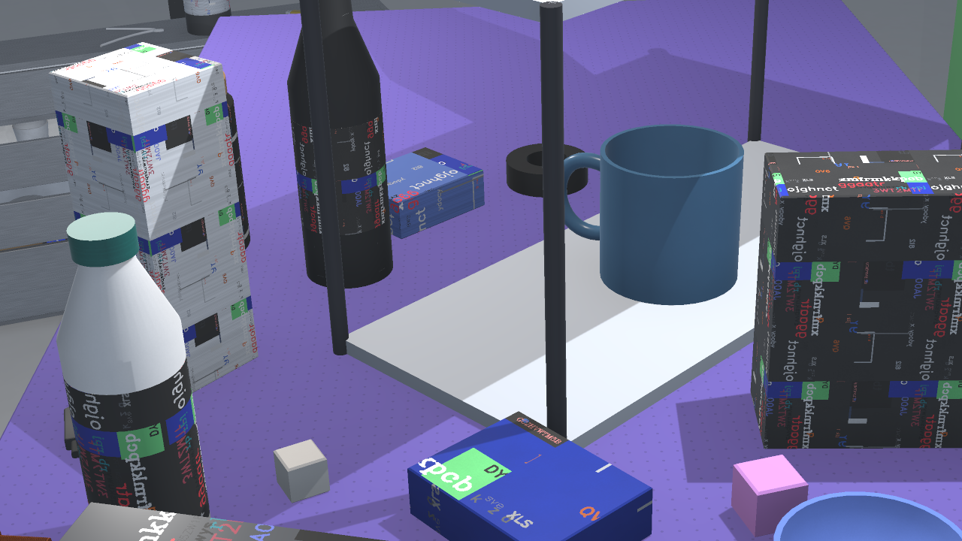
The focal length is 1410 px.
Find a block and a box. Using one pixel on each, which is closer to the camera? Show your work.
Block: at (766, 492), depth ≈ 68.4 cm
Box: at (170, 183), depth ≈ 78.0 cm
Depths: 68.4 < 78.0
Closer: block
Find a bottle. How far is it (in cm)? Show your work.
Position in the image: (128, 376)
Edges: (64, 379), (186, 360)
Size in pixels = √((186 - 64)² + (379 - 360)²) = 123 px
True size ≈ 5.5 cm
Distance = focal length · true size / size in pixels = 1410 · 5.5 / 123 = 63.0 cm
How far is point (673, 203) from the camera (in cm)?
86.0
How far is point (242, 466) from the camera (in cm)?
76.6
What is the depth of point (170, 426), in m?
0.66
